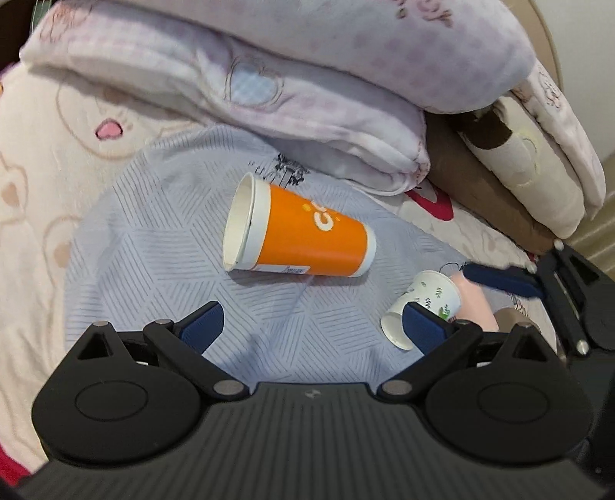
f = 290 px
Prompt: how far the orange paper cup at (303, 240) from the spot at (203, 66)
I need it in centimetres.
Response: 23.6cm.

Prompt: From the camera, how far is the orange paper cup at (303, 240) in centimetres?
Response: 24.0cm.

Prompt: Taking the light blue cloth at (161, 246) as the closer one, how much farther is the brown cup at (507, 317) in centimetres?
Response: 12.9cm.

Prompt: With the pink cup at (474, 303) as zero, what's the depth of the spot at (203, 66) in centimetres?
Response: -6.1cm.

